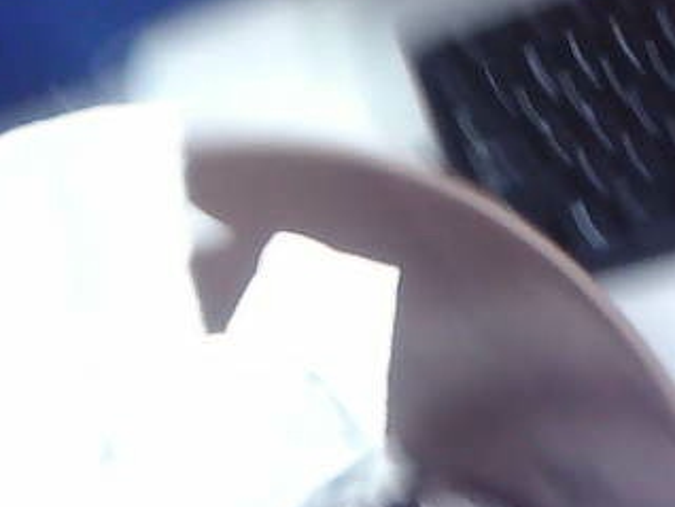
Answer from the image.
- Given the surface at 618,147 and the surface at 285,62, return the one closer to the camera.
- The surface at 618,147
- Given the surface at 381,136 and the surface at 665,261, return the one closer to the camera.
- The surface at 665,261
- Report the depth value at the surface at 461,126.
- 0.44 m
- What is the distance between the camera and the surface at 612,119?
- 0.42 m
- how far is it the surface at 285,62 to the surface at 612,119
- 0.18 m
- How far from the camera would you say the surface at 474,35 is?
- 0.45 m
- In the actual world, the surface at 461,126 is how far from the surface at 665,261?
- 0.10 m
